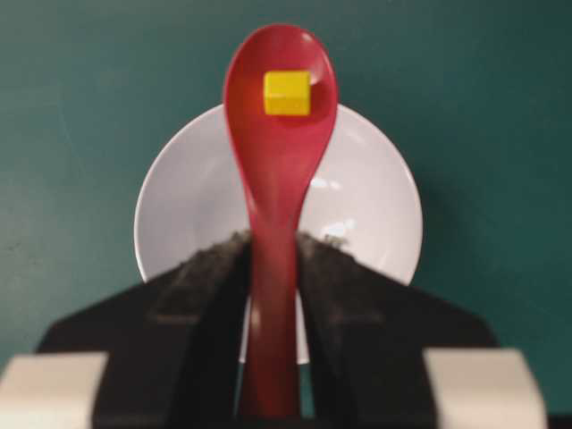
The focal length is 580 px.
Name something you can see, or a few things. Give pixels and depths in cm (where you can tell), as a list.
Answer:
- spoon [279, 134]
- bowl [366, 214]: 34.1 cm
- block [287, 93]

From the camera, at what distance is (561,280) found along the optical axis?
13.95 inches

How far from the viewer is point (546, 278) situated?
35.5 centimetres

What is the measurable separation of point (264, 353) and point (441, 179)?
0.25 metres

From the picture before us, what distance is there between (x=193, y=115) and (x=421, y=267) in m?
0.18

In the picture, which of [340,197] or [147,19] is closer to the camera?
[340,197]

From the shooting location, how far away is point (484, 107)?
392mm

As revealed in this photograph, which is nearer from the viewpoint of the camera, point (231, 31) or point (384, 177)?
point (384, 177)

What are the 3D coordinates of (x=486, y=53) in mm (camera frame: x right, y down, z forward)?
(142, -119, 404)

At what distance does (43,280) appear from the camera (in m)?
0.37

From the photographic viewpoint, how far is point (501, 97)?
394mm

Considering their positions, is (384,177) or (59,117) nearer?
(384,177)

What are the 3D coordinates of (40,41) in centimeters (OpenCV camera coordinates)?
(-17.6, -13.2, 42.2)

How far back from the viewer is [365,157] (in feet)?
1.08

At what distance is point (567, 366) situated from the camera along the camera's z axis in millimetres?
338

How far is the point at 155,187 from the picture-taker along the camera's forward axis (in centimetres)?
31.8

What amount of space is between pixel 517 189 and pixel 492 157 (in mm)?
26

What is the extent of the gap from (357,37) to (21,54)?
0.797 ft
